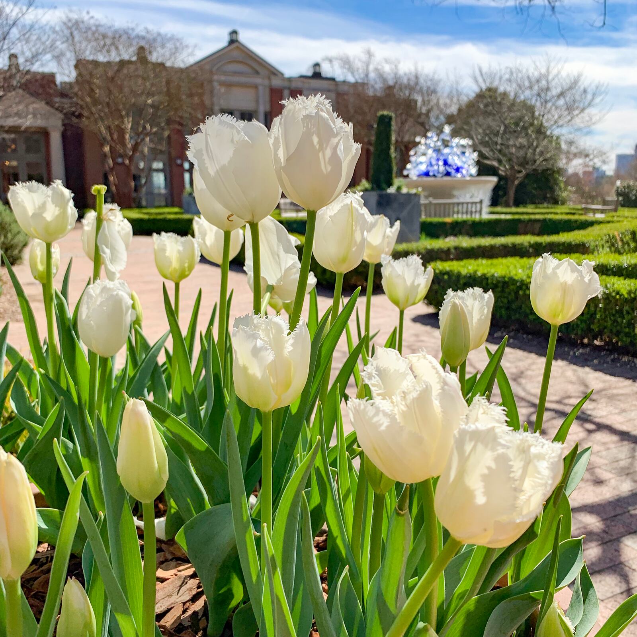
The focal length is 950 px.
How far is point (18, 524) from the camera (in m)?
0.652
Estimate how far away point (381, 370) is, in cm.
65.4
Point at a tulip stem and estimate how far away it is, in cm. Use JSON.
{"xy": [266, 477], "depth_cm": 67.6}
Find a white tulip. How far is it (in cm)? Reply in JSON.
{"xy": [407, 415], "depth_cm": 64.8}
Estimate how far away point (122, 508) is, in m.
0.677
